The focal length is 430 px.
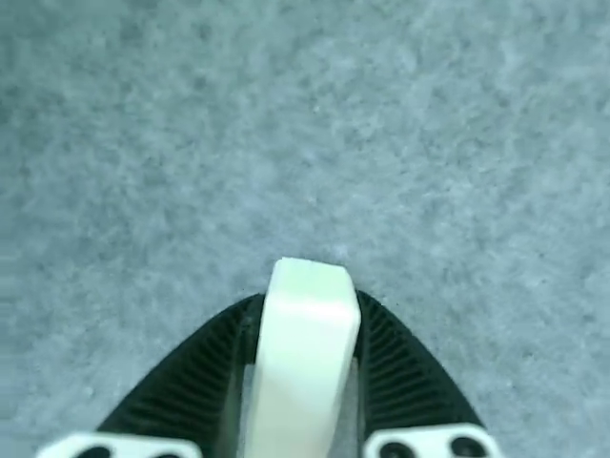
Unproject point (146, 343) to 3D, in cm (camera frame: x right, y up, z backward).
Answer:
(-5.3, -3.6, -13.6)

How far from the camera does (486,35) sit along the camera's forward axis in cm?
10.5

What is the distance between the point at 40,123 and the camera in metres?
0.12

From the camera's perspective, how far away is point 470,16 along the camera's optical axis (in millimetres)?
104

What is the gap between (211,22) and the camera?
10.7 centimetres

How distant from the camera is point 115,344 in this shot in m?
0.14

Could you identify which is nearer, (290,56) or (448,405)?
(448,405)

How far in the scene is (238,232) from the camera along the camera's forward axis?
123 millimetres

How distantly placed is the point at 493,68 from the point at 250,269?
0.08 m

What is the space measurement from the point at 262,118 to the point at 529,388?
11.6 cm

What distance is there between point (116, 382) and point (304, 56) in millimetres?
116

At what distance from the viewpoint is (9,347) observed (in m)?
0.14

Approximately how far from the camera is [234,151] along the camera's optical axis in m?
0.12

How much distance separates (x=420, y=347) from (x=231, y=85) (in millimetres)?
80

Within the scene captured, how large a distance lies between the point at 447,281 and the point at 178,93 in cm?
9.0

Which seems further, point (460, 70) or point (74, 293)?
point (74, 293)

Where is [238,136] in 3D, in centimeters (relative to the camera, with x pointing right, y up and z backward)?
(-2.0, 2.5, -11.5)

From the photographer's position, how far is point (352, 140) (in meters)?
0.11

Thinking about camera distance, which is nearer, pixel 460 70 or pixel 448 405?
pixel 448 405

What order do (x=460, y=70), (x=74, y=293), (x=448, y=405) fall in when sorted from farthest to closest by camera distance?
(x=74, y=293) > (x=460, y=70) > (x=448, y=405)

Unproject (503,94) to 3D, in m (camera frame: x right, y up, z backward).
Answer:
(0.048, 0.034, -0.109)

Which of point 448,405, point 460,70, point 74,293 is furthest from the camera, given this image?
point 74,293

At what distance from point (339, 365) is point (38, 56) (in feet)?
0.36
